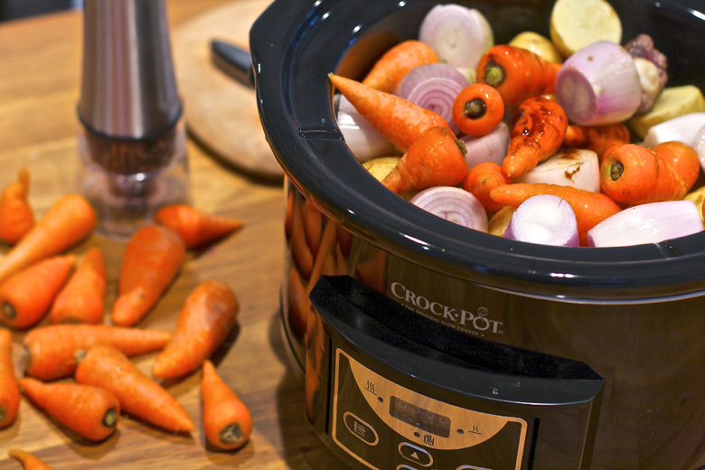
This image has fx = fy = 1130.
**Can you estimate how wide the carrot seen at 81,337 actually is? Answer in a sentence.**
It measures about 3.3 cm.

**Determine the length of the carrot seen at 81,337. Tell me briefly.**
Roughly 9.8 cm at its longest.

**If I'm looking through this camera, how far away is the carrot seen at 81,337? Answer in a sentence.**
I'd say 77.3 cm.

